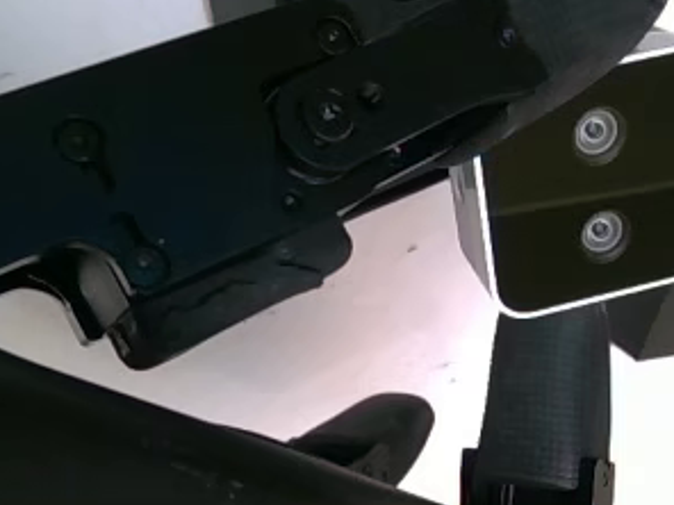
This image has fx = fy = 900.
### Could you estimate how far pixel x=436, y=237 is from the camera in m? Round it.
About 0.27 m from the camera.

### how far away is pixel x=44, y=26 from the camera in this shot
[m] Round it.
It's 0.19 m away.

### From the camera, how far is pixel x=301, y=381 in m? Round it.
It's about 0.27 m away.

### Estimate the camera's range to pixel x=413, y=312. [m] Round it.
I'd estimate 0.28 m.

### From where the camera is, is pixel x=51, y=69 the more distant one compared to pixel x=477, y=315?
No.

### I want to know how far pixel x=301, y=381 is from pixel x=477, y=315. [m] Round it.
~0.07 m

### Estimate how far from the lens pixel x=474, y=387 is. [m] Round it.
Roughly 0.32 m from the viewpoint.

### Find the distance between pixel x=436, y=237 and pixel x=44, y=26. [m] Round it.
Best guess: 0.13 m.

